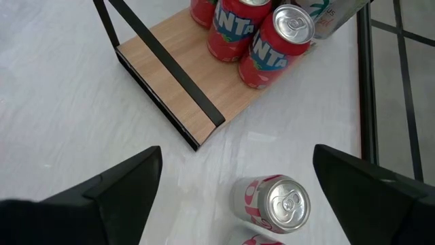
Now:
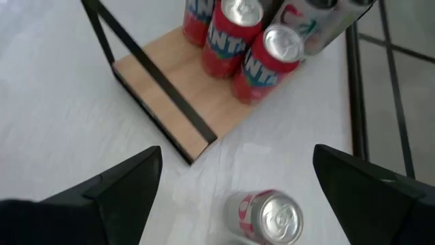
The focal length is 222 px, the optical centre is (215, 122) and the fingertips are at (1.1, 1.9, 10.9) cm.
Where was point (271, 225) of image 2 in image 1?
[278, 209]
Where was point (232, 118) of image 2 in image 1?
[238, 102]
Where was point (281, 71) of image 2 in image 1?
[291, 54]
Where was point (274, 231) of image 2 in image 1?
[281, 215]
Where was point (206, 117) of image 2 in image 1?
[213, 101]
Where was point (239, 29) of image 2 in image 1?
[247, 9]
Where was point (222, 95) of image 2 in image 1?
[229, 79]
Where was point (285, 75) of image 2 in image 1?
[295, 59]
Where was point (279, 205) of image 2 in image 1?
[286, 190]
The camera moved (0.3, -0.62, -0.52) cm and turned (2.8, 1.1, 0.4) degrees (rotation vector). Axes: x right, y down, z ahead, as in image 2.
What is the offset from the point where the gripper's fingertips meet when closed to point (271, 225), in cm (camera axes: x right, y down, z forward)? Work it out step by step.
Match in image 1: (278, 209)
Lens distortion: small
Corrected for the turn = (278, 209) rotated by (-2.8, -1.1, -0.4) degrees = (275, 221)
Shift in x = 275 - 271 = 4 px, too small to triangulate
Depth: about 24.4 cm
Right of the camera = (x - centre x) * depth / focal length = (271 - 215) * 24.4 / 222 = 6.2 cm
Down from the camera = (y - centre y) * depth / focal length = (225 - 122) * 24.4 / 222 = 11.3 cm
Offset = (right, down, depth) - fingertips = (6.2, 11.3, 24.4) - (1.1, 1.9, 10.9) = (5.1, 9.4, 13.5) cm
If I closed now, would that point be between the fingertips? no
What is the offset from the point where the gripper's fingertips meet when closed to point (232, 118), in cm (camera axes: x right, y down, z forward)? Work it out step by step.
Match in image 1: (238, 102)
Lens distortion: small
Corrected for the turn = (238, 102) rotated by (-2.8, -1.1, -0.4) degrees = (234, 113)
Shift in y = 113 - 118 = -5 px, too small to triangulate
Depth: about 35.1 cm
Right of the camera: about 2.6 cm
Down from the camera: about -0.8 cm
Offset = (right, down, depth) - fingertips = (2.6, -0.8, 35.1) - (1.1, 1.9, 10.9) = (1.5, -2.7, 24.2) cm
If I closed now, would that point be between the fingertips? no
